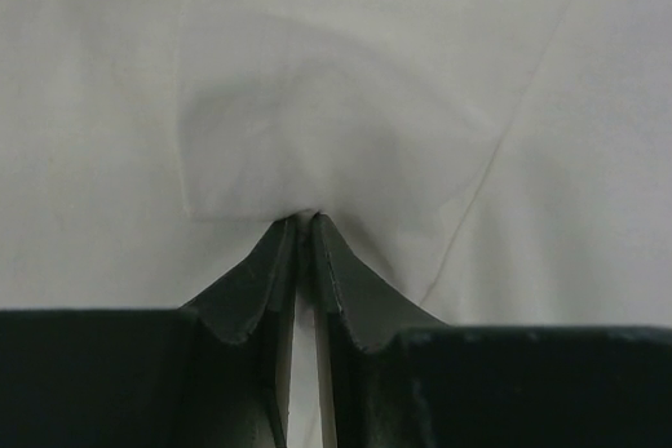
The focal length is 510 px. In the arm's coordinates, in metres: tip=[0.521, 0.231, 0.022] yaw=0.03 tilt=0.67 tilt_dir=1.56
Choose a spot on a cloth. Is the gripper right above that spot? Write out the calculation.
Cloth: pixel (176, 47)
Going straight down, the gripper lands at: (301, 221)
Error right in the image ≈ -0.034 m
Error up in the image ≈ 0.051 m
Image right, in the arm's axes = (cos(yaw), sin(yaw)) = (cos(0.03), sin(0.03)) = (1.000, 0.030)
Image up, in the arm's axes = (-sin(yaw), cos(yaw)) = (-0.030, 1.000)
Move = error right × image right + error up × image up = -0.034 × (1.000, 0.030) + 0.051 × (-0.030, 1.000) = (-0.036, 0.050) m
Goal = tip + move = (0.521, 0.231) + (-0.036, 0.050) = (0.485, 0.281) m
Distance to move = √((-0.036)² + 0.050²) = 0.062 m
Lined up (within 0.02 m)? 0.062 ≥ 0.02, so no
